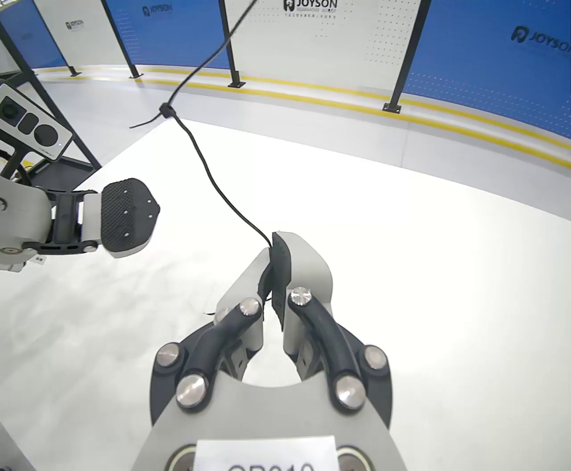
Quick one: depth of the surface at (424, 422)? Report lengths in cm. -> Depth: 19 centimetres.
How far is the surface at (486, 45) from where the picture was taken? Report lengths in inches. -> Roughly 45 inches from the viewpoint.
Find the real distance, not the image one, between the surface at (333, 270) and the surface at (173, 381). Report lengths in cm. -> Roughly 24 centimetres in a straight line.
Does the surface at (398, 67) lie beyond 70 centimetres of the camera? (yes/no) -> Yes
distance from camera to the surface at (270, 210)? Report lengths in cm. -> Around 35 centimetres.
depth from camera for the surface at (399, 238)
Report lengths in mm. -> The camera is 304 millimetres from the surface at (399, 238).
